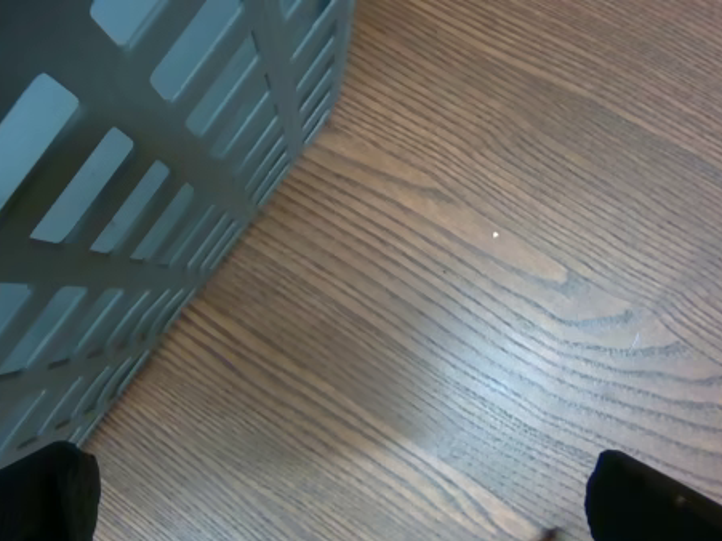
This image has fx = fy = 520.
Moving straight along its axis, the tool tip reaches the level of the grey slatted basket @ (31, 194) after 3cm.
To reach the grey slatted basket @ (31, 194), the hand has to go left.
